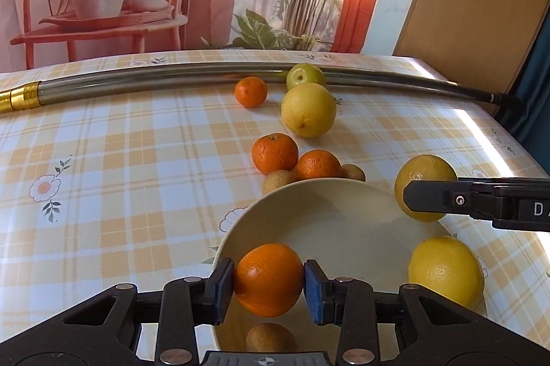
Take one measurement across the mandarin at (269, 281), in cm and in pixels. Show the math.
Actual size ≈ 3.4 cm
Endpoints: (269, 243), (269, 317)
Size in pixels = 317 - 243 = 74 px
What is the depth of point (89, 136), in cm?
26.7
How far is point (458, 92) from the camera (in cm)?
48.4
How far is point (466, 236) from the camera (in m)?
0.259
